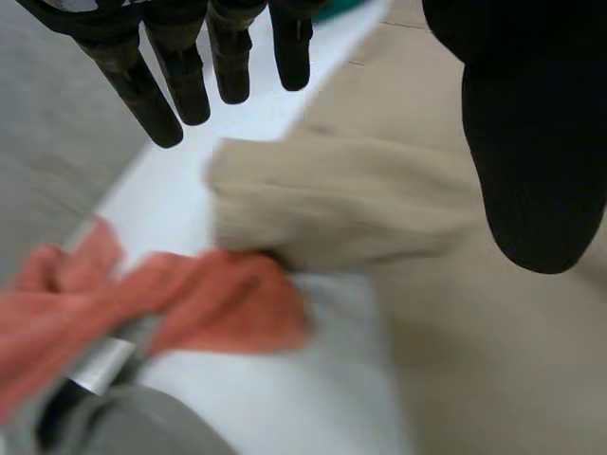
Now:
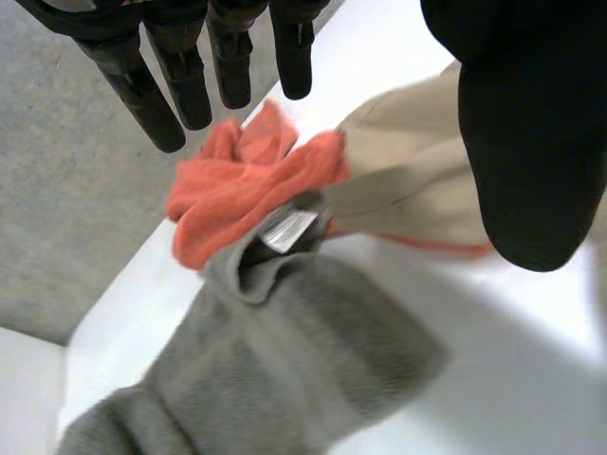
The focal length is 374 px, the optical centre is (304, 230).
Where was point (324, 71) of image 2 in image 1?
[153, 187]
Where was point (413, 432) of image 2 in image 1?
out of view
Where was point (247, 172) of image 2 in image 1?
[62, 304]
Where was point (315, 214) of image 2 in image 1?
[133, 345]
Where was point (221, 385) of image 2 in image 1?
out of view
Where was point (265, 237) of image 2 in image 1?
[76, 377]
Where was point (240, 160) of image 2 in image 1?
[57, 290]
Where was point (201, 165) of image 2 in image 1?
[8, 302]
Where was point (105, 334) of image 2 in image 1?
out of view
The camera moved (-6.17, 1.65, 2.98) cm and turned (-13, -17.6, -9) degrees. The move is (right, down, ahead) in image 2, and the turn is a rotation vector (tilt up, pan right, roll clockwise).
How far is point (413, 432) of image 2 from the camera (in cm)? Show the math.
In image 1: out of view, so can't triangulate
Depth ≈ 21.7 cm
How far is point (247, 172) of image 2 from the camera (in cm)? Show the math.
In image 1: (62, 304)
Lens distortion: small
With the camera's turn undone = (62, 304) rotated by (13, 17.6, 9) degrees = (202, 189)
Shift in x = 202 - 247 = -45 px
Pixels from centre = 202 - 304 = -102 px
Depth = (focal length * move right - pixels from centre * move ahead) / shift = (374 * (-6.17) - (-102) * 2.98) / (-45) = (-2307.58 - (-303.96)) / (-45) = -2003.62 / (-45) = 44.5 cm
